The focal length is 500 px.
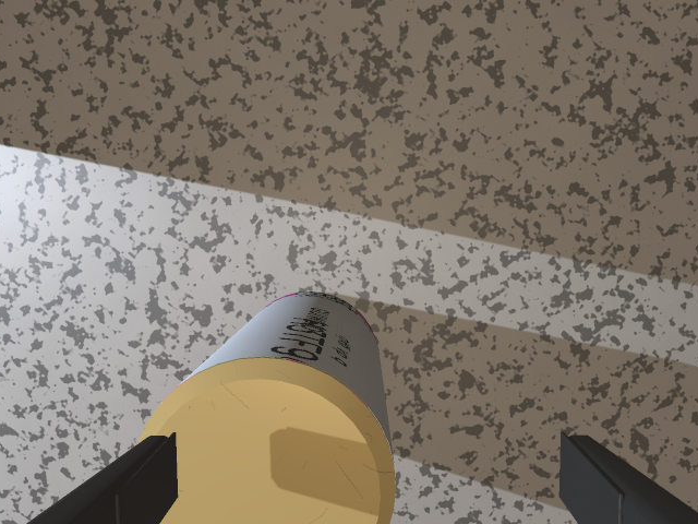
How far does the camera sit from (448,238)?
0.775ft

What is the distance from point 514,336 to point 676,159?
11.2cm

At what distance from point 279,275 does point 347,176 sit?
0.06 meters

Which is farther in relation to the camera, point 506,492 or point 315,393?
point 506,492

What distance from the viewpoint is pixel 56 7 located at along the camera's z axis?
232 millimetres

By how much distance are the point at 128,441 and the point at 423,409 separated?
146 millimetres

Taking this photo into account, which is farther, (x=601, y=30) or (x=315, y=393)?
(x=601, y=30)

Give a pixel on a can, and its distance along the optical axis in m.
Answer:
(284,423), 0.119 m

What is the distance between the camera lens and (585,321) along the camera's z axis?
0.781 ft

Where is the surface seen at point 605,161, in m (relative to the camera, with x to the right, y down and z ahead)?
(0.121, -0.047, 0.231)

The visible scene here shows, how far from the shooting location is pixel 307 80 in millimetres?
232

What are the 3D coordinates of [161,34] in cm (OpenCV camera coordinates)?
(-8.6, -10.4, 23.2)

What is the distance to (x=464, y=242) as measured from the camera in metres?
0.24

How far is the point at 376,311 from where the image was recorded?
240 millimetres

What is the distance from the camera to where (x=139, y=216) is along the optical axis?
239 millimetres

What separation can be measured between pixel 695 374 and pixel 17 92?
1.143ft

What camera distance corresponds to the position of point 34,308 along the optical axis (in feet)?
0.80
